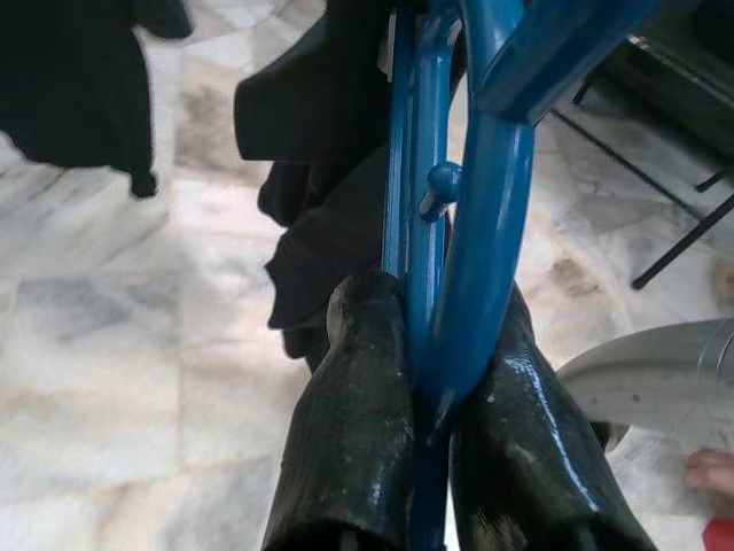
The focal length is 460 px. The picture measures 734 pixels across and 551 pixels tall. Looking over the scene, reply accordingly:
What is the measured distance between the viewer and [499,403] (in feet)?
0.186

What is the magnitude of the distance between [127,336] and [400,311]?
0.824 meters

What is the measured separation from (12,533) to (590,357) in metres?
0.777

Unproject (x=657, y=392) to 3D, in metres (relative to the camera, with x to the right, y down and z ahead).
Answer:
(0.229, 0.090, 0.358)

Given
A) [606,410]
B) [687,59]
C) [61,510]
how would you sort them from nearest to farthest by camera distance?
[606,410]
[61,510]
[687,59]

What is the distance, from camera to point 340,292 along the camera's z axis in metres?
0.087

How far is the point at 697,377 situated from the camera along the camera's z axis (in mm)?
330

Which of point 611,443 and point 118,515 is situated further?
point 118,515

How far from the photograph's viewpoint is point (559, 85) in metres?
0.070

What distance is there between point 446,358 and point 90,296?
35.19 inches

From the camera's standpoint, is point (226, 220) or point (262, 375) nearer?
point (262, 375)

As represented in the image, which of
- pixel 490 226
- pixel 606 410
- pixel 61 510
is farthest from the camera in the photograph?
pixel 61 510

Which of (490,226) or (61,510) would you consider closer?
(490,226)

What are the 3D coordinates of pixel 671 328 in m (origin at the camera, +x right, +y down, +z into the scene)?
(0.247, 0.042, 0.369)

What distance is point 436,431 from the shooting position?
0.065 metres

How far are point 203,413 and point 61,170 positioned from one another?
22.67 inches

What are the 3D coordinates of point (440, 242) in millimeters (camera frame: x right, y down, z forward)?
(13, -6, 83)

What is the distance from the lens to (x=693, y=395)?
1.100 feet

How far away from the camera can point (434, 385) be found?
0.210 ft

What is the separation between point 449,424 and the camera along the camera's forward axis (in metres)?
0.064

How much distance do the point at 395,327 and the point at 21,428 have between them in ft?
2.757

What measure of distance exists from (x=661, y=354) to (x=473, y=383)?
0.370 metres

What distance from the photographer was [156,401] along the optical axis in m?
0.738
